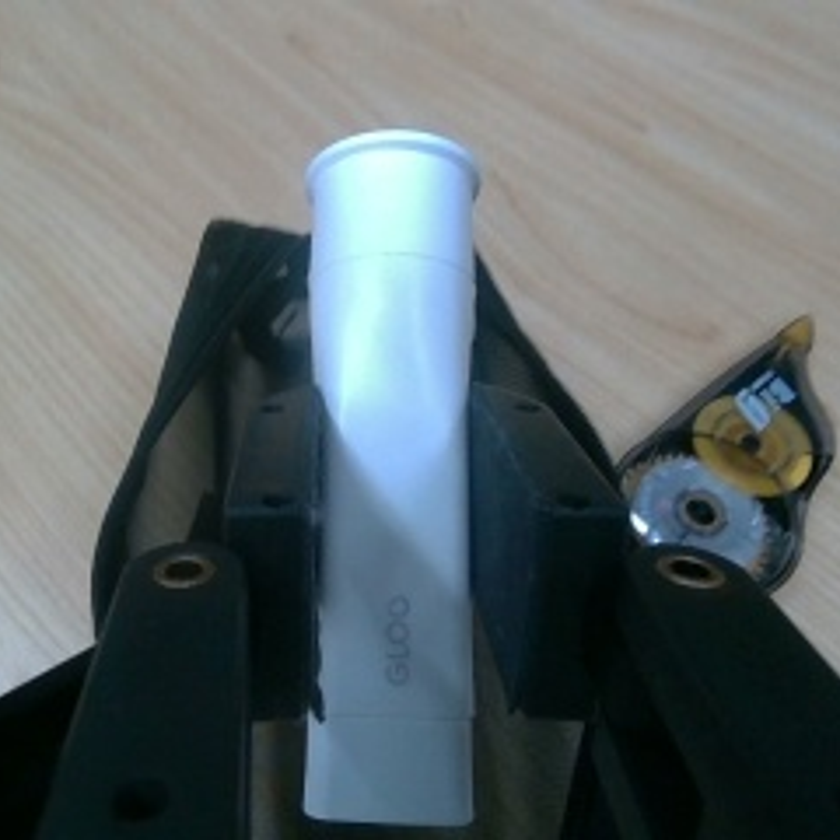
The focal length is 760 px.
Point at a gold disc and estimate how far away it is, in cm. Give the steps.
Pixel: (757, 460)
Opposite edges: (695, 432), (810, 463)
Span in pixels = √((810 - 695)² + (463 - 432)²) = 119 px
Physical span ≈ 3.1 cm
Distance from the camera = focal length × physical span / span in pixels = 760 × 3.1 / 119 = 19.8 cm
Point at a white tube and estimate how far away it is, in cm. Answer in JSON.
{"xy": [393, 180], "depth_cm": 11.0}
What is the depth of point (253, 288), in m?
0.18
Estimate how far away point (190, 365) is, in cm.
16.7
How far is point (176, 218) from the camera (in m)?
0.28
